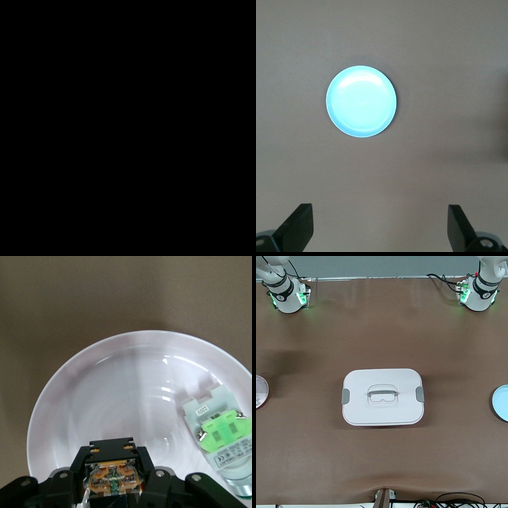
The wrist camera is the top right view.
Prompt: Camera distance of pixel (x=491, y=132)?
Response: The distance between the lens and pixel (x=491, y=132) is 588 millimeters.

Prompt: is pixel (x=485, y=19) more distant from the lens than pixel (x=411, y=209)
Response: No.

Prompt: Tell me the distance from the viewpoint to the blue plate located at (x=361, y=101).
Response: In this image, the depth of the blue plate located at (x=361, y=101) is roughly 613 millimeters.

